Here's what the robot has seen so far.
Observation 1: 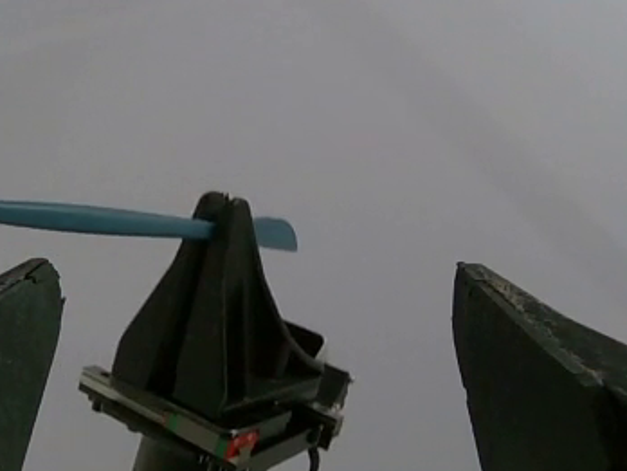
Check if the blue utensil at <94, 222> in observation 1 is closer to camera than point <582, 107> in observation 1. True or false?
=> True
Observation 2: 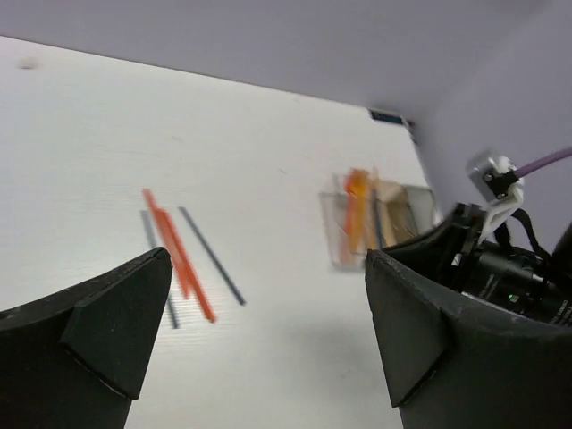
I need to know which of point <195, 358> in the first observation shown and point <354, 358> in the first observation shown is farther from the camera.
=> Point <354, 358> in the first observation shown sits farther back.
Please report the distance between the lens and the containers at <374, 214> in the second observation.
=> The containers at <374, 214> in the second observation sits about 67.6 centimetres away.
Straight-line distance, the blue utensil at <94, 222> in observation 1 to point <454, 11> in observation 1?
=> Close to 59.2 centimetres.
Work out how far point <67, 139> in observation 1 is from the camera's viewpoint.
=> Looks like 68.5 centimetres.
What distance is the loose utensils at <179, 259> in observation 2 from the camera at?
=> The loose utensils at <179, 259> in observation 2 sits about 53.9 centimetres away.
